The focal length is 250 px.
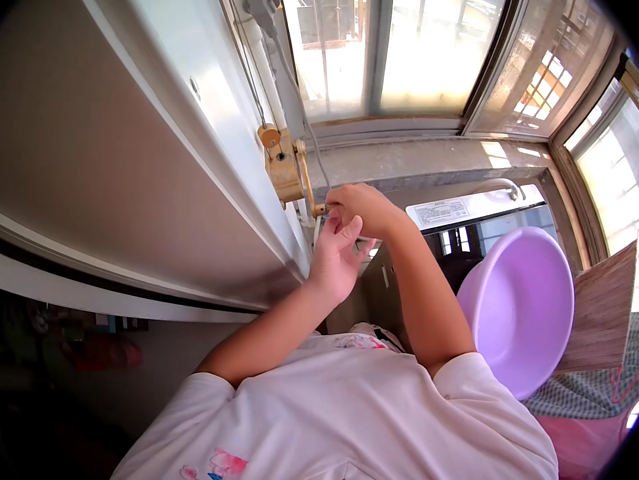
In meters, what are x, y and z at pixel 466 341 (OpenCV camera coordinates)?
(0.189, 0.128, 0.253)

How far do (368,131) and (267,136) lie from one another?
1.442 ft

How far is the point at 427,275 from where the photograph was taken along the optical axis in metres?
0.276

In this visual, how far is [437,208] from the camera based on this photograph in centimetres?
56.7

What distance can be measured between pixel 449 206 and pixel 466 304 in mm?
303

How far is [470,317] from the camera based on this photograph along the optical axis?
1.097 ft

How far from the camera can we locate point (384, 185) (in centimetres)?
67.4

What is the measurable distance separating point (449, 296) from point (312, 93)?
72.2cm

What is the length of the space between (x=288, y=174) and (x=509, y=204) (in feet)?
2.245

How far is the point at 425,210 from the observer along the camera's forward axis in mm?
564

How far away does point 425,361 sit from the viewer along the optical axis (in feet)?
0.889

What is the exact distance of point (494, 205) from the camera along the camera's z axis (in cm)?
57.5

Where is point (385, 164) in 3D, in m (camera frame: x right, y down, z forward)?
(0.186, -0.210, 0.646)

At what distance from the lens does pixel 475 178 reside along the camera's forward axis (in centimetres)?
71.5

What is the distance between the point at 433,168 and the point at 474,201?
0.518ft

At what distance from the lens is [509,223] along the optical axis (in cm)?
114.3

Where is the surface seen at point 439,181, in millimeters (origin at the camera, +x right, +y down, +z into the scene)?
(385, -185, 702)
